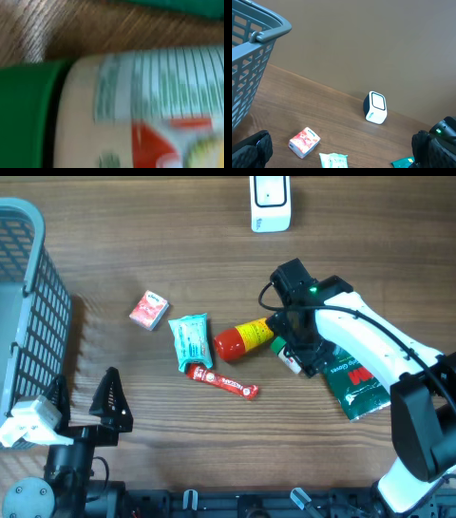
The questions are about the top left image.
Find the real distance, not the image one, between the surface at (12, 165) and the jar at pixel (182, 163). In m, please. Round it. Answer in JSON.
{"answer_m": 0.03}
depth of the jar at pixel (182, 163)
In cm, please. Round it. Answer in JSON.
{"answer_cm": 7}
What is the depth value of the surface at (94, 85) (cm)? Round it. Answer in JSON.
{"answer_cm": 8}
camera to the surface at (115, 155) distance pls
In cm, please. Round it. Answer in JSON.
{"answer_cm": 7}
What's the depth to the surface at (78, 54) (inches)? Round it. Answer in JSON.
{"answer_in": 5}
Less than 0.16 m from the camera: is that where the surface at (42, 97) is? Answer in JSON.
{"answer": true}
